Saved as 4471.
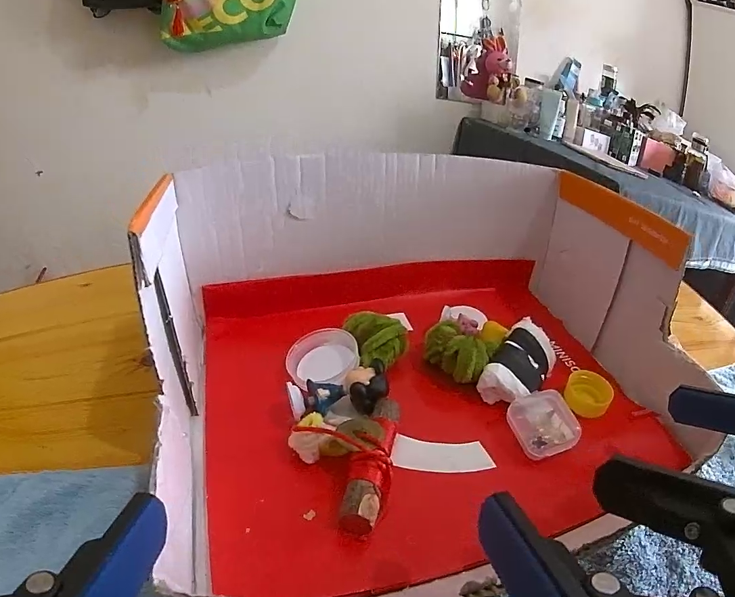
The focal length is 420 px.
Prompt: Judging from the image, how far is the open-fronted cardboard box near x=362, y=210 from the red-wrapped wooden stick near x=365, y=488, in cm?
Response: about 18.2 centimeters

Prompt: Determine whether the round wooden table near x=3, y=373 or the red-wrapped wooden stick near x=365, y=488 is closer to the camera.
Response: the red-wrapped wooden stick

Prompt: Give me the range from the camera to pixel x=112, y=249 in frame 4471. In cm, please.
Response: about 113.3 centimeters

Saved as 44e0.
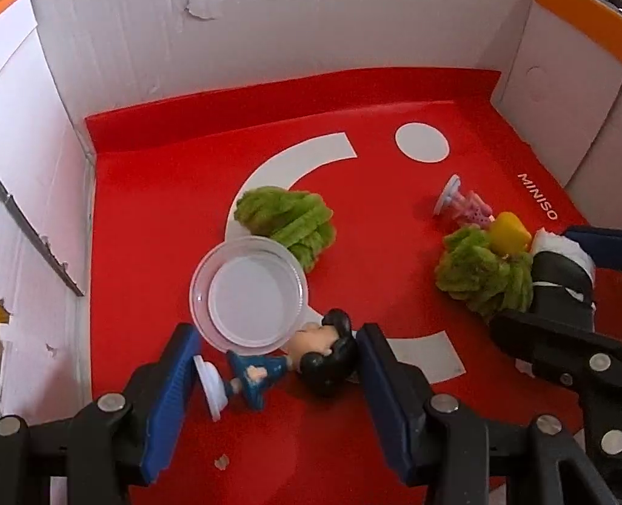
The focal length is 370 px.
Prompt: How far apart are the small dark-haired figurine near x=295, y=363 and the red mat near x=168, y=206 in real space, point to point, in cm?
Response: about 9.6 centimeters

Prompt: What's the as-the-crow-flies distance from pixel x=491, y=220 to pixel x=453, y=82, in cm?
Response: about 11.0 centimeters

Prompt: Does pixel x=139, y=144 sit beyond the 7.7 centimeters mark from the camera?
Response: yes

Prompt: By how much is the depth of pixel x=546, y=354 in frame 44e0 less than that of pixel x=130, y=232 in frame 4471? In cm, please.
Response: 2.9 centimeters

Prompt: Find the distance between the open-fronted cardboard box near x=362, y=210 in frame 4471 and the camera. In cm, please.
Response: about 27.4 centimeters

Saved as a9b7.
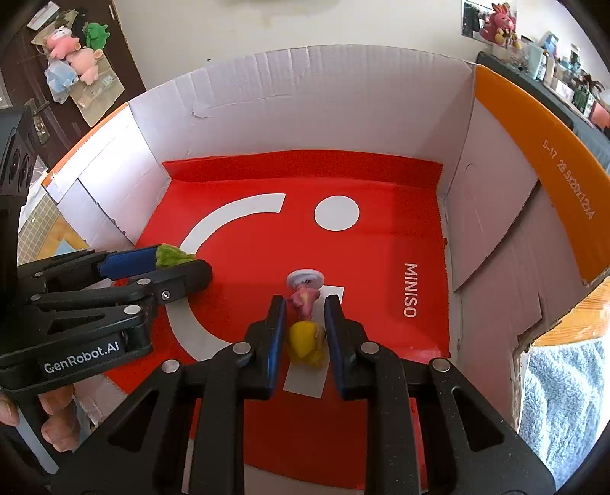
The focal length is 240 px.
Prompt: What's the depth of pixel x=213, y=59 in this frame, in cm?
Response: about 88.8 centimeters

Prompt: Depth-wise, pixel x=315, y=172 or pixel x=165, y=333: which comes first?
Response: pixel x=165, y=333

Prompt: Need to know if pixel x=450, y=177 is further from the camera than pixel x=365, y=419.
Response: yes

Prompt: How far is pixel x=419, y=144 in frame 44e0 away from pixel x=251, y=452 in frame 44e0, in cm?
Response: about 17.4 centimeters

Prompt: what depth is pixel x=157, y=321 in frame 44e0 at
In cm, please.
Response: about 13.2 centimeters

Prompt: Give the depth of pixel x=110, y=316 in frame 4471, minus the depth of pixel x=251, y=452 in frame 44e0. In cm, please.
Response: 18.6 centimeters

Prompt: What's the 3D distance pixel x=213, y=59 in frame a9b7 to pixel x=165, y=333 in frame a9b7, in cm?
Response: about 132.8 centimeters

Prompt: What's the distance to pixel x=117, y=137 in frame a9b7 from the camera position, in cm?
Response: about 14.6 centimeters

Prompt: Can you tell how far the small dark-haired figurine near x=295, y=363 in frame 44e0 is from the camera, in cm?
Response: about 11.6 centimeters

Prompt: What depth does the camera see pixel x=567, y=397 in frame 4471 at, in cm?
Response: about 21.9 centimeters

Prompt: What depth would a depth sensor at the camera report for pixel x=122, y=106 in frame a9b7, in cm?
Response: about 13.9 centimeters

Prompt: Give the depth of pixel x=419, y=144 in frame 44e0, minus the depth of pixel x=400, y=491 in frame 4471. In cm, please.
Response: 3.2 centimeters

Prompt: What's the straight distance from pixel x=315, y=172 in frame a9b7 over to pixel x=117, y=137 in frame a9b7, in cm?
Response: about 18.4 centimeters

